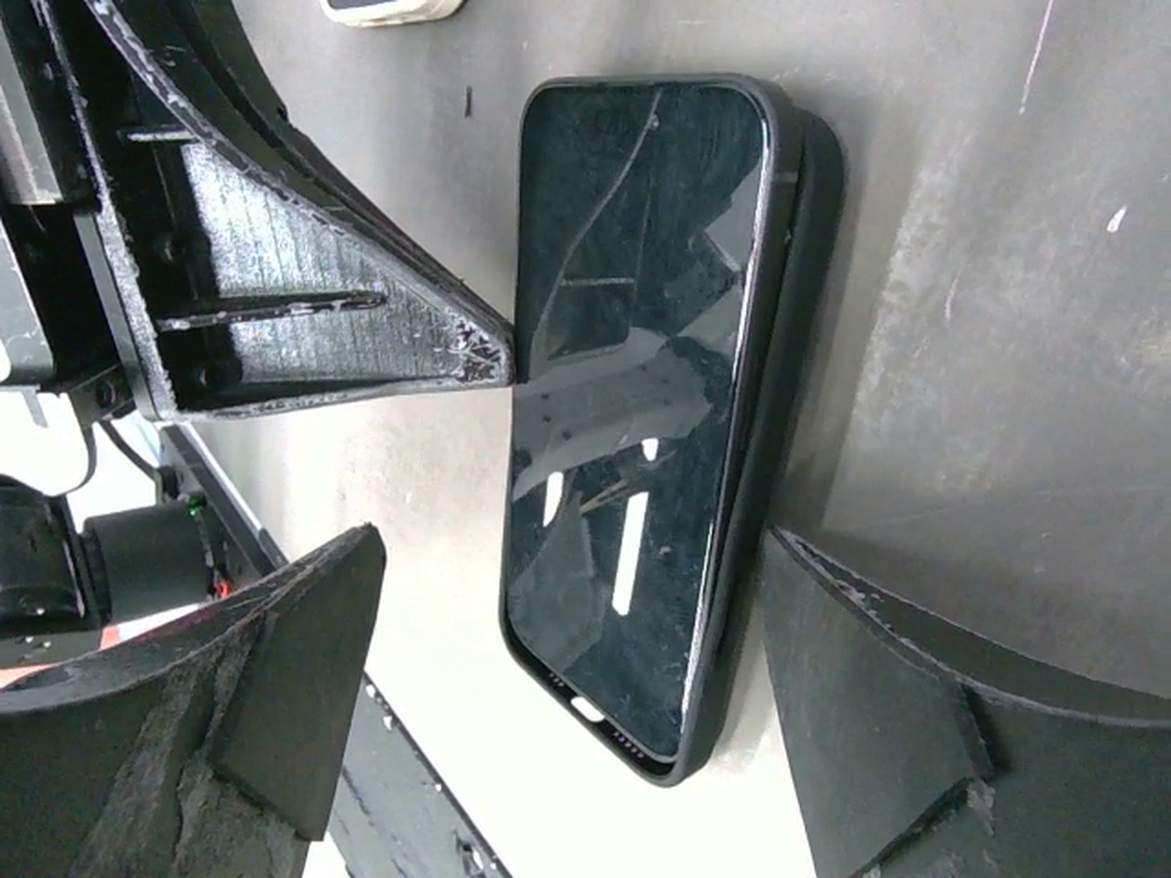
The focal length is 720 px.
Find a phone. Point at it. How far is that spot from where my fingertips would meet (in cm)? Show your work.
Where the fingertips would meet: pixel (567, 542), depth ~ 14.9 cm
Phone: pixel (665, 311), depth ~ 13.7 cm
Forward = object depth - fingertip depth = 13.7 - 14.9 = -1.2 cm
Right of the fingertips ~ 1.9 cm
Down from the fingertips ~ -4.6 cm
Straight-line distance = sqrt(forward**2 + right**2 + down**2) = sqrt((-1.2)**2 + 1.9**2 + (-4.6)**2) = 5.1 cm
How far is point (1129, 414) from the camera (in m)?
0.102
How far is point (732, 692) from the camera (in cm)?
16.4
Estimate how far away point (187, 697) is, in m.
0.076
